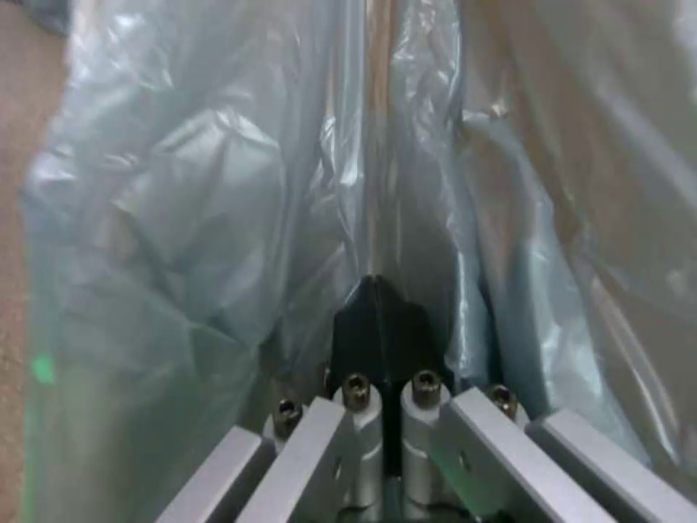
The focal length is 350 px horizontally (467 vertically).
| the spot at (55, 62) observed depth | 0.374m |
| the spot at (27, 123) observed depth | 0.346m |
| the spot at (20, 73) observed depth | 0.355m |
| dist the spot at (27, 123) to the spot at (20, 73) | 0.044m |
